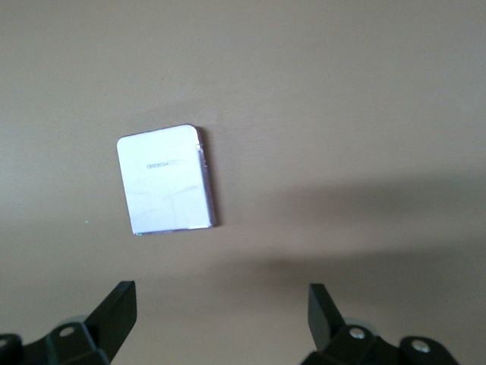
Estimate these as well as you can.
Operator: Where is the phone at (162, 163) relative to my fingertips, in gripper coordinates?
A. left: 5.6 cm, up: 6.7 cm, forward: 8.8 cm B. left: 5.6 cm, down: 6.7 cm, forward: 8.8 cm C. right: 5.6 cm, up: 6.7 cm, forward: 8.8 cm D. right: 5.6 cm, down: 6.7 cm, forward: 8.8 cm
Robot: A
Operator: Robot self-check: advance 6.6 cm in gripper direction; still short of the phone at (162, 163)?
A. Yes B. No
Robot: A
